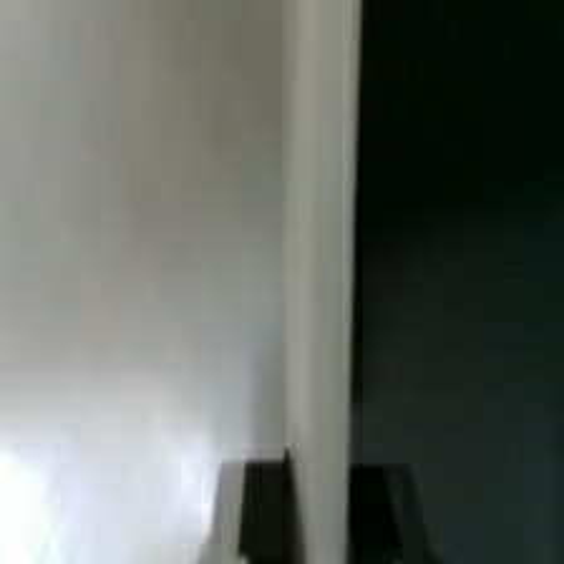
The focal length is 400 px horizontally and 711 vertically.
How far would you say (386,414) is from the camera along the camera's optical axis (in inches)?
4.01

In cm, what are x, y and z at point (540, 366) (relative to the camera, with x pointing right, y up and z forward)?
(6.7, -1.3, 10.6)

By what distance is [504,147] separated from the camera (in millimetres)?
92

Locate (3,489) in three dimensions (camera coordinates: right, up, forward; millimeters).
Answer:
(-73, -31, 102)

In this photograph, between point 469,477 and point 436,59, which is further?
point 469,477

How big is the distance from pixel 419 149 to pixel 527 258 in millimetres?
34

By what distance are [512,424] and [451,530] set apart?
0.076 ft

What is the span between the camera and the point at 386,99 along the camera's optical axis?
0.285 feet

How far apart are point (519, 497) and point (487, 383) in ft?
0.084

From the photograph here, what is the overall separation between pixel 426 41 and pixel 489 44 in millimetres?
15

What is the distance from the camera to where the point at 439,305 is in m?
0.098

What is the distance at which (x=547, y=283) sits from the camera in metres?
0.101

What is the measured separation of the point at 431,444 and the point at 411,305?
0.024 metres

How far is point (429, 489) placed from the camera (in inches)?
4.24

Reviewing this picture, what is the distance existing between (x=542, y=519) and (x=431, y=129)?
77 millimetres

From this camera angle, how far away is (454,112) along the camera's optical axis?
89mm

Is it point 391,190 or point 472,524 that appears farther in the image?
point 472,524

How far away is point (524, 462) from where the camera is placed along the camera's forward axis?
0.364 feet

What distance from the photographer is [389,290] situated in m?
0.097

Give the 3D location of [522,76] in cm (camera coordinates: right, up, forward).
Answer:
(5.3, 2.5, 9.0)
